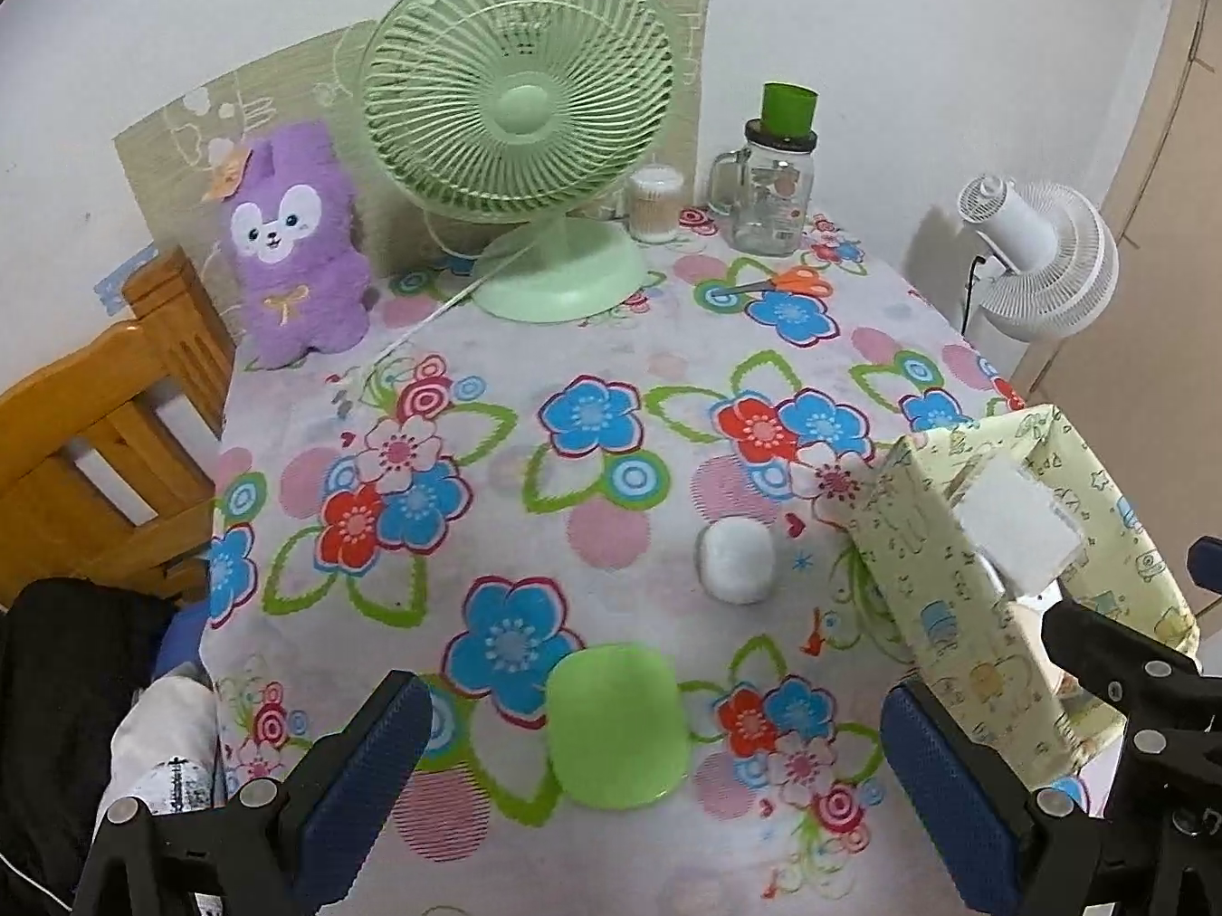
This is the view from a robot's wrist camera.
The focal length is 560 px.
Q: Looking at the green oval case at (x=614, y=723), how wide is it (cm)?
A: ~7.5 cm.
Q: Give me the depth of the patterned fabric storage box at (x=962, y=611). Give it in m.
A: ~0.247 m.
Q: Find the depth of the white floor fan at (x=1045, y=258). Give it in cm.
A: ~61.9 cm.
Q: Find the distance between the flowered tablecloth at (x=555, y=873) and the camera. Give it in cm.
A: ~24.3 cm.
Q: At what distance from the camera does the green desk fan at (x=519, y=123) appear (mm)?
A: ~271 mm.
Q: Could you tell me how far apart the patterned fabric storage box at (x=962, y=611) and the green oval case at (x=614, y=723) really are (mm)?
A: ~191 mm.
